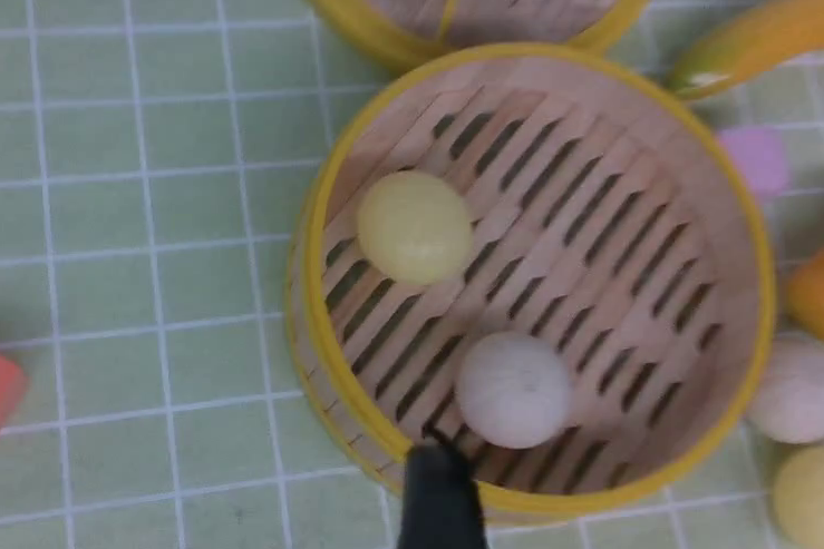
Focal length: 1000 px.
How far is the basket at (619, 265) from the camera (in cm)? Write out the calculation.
Real size ≈ 21.8 cm
Edge pixels: (302, 216), (765, 352)
Apparent size = √((765 - 302)² + (352 - 216)²) = 483 px
Distance from the camera = focal length · real size / apparent size = 1000 · 21.8 / 483 = 45.1 cm
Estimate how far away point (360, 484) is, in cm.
46.9
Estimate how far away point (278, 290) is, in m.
0.488
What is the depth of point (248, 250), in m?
0.491
